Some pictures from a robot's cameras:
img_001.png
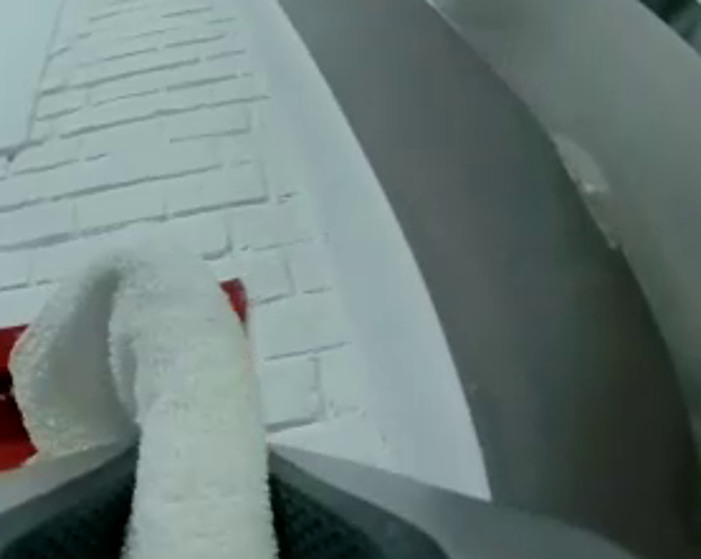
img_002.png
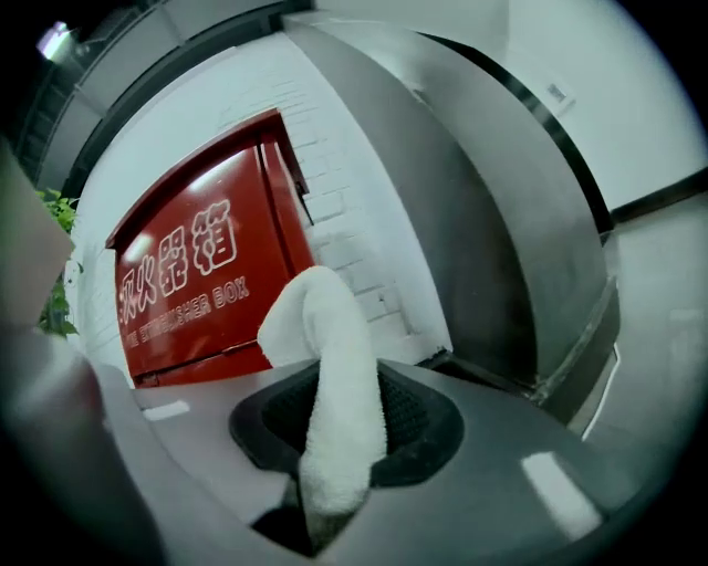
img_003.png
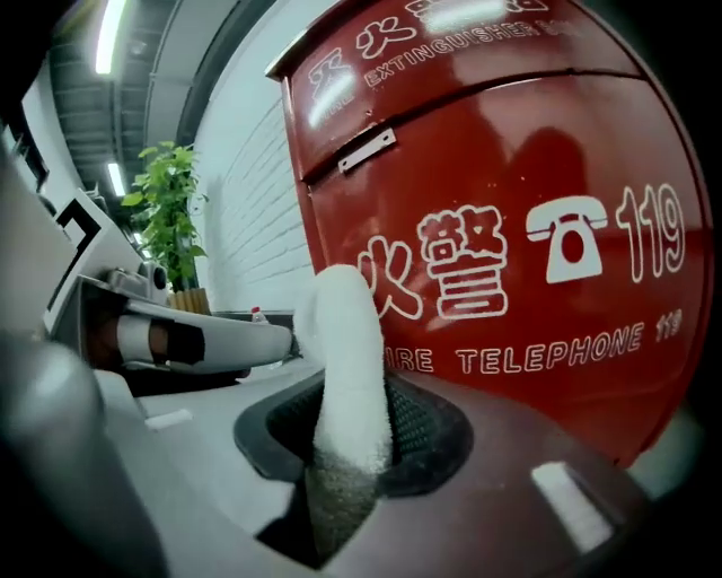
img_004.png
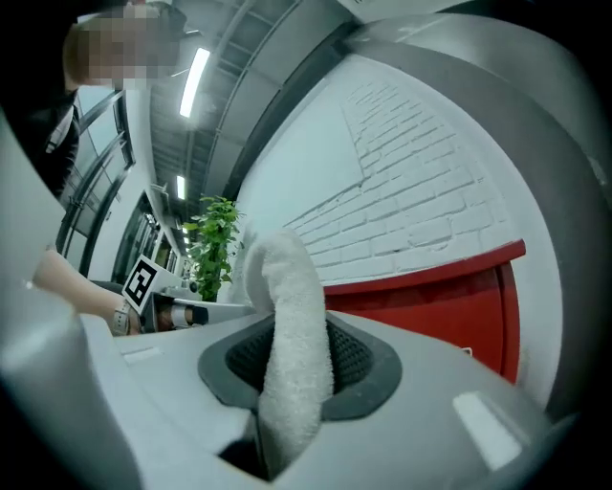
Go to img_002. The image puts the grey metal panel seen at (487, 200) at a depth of 146 millimeters.
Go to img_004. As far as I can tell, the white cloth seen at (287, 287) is 87 millimeters from the camera.
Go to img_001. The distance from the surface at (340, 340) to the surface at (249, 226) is 164 millimeters.
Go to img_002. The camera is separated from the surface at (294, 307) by 111 millimeters.
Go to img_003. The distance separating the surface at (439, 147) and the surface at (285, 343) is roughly 155 millimeters.
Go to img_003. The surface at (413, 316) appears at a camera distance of 102 millimeters.
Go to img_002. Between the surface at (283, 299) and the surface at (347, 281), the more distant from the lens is the surface at (347, 281).
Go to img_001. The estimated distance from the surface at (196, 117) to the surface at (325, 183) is 216 millimeters.
